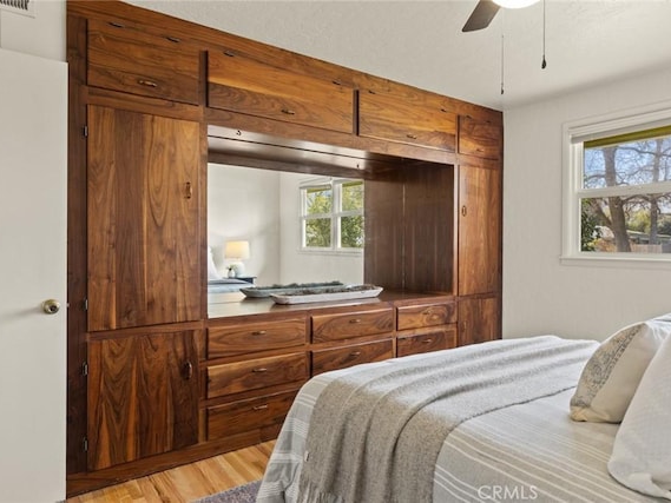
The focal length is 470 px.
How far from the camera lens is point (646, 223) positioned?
3346 millimetres

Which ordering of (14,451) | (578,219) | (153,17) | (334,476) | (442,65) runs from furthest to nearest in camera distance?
(578,219), (442,65), (153,17), (14,451), (334,476)

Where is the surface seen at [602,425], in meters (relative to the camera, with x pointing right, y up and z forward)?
(0.76, -0.50, 1.32)

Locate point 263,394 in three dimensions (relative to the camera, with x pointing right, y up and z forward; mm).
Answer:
(-435, -864, 2838)

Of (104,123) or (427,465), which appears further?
(104,123)

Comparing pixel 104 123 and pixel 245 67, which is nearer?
pixel 104 123

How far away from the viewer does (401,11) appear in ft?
7.87

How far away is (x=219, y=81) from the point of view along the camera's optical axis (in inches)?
105

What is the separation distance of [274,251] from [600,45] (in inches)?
97.2

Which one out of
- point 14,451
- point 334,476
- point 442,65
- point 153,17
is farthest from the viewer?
point 442,65

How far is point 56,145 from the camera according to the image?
7.05ft

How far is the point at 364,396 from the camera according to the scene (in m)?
1.59

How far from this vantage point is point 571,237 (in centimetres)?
374

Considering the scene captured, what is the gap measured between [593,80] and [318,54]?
2026 millimetres

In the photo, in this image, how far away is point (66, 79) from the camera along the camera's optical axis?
2172 mm

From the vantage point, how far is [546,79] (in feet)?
11.0

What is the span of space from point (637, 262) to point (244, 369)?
2.82 meters

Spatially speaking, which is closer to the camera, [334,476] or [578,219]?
[334,476]

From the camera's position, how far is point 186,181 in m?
2.58

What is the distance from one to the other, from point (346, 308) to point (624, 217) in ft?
7.23

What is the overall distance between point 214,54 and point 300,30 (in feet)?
1.66

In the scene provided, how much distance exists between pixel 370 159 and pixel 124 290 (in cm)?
205

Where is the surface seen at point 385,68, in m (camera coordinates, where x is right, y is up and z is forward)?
(0.34, 1.25, 3.19)
